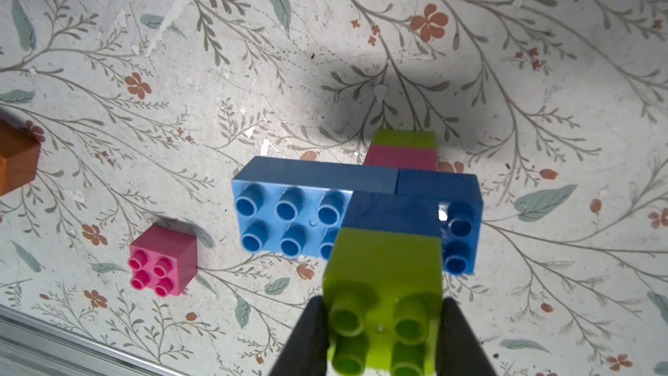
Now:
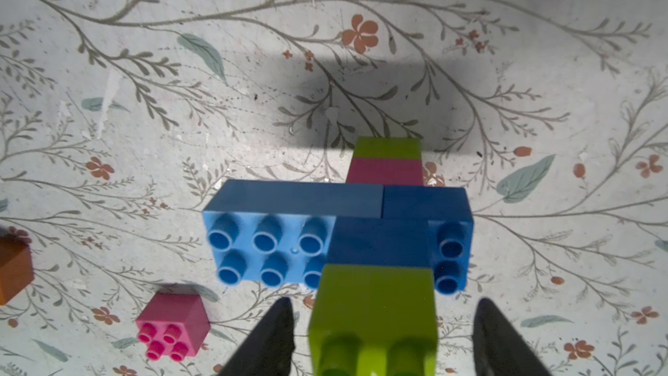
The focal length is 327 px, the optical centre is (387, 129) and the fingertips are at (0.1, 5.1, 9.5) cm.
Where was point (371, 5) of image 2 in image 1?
out of view
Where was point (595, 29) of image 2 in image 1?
[645, 77]
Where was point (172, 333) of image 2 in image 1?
[164, 266]
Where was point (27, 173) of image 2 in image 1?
[64, 72]
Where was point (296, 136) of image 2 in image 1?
[340, 104]
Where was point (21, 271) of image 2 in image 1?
[24, 168]
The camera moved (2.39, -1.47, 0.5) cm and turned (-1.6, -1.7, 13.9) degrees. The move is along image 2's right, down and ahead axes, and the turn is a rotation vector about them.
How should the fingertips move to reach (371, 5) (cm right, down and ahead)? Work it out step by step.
Same point in image 1: out of view, so can't triangulate
Estimated depth: about 14.0 cm
Right of the camera: about -0.7 cm
Down from the camera: about -4.9 cm
From the fingertips = (right, down, depth) - fingertips = (-0.7, -4.9, 14.0) - (0.1, 5.1, 9.5) = (-0.8, -10.0, 4.5) cm
Between the fingers? no
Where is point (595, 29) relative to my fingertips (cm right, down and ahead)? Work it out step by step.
Same point in image 1: (645, 77)
Lens distortion: small
With the camera's turn undone = (645, 77) rotated by (1.6, 1.7, -13.9) degrees = (641, 3)
Parallax in x = 641 - 595 = 46 px
Pixels from centre = 641 - 387 = 254 px
Depth = (focal length * move right - pixels from centre * move ahead) / parallax = (327 * 2.39 - 254 * 0.5) / 46 = (781.53 - 127) / 46 = 654.53 / 46 = 14.2 cm
Right of the camera: about 9.1 cm
Down from the camera: about -4.0 cm
From the fingertips = (right, down, depth) - fingertips = (9.1, -4.0, 14.2) - (0.1, 5.1, 9.5) = (9.0, -9.1, 4.7) cm
Between the fingers? no
